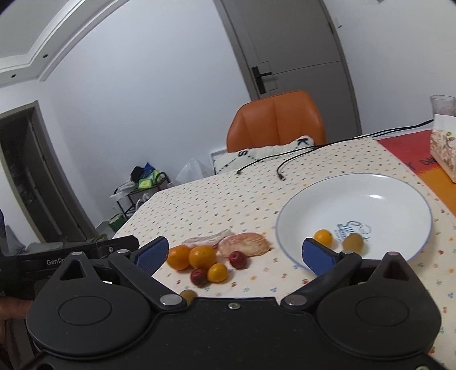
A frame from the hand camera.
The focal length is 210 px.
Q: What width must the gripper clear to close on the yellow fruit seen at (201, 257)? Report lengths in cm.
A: Roughly 3.9 centimeters.
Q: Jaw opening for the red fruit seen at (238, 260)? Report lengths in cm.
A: The red fruit seen at (238, 260): about 2.3 centimeters.
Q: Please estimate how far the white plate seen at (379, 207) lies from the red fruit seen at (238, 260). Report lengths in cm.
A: About 21.5 centimeters.
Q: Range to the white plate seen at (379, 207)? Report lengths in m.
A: 0.255 meters or so.
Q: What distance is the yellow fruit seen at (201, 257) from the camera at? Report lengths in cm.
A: The yellow fruit seen at (201, 257) sits about 27.7 centimeters away.
